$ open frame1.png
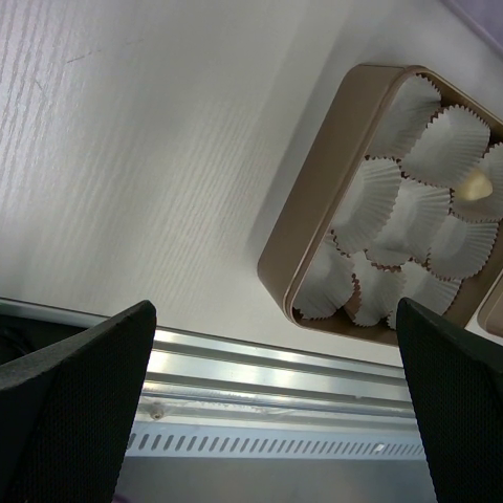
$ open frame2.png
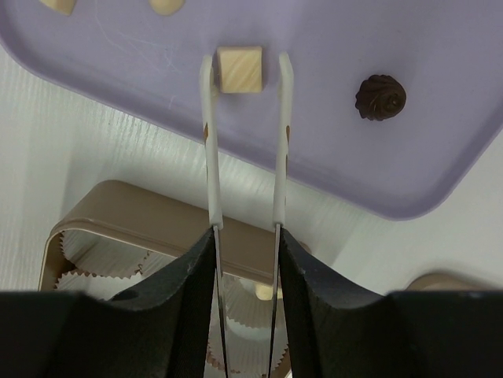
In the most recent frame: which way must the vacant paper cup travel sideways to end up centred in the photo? Right.
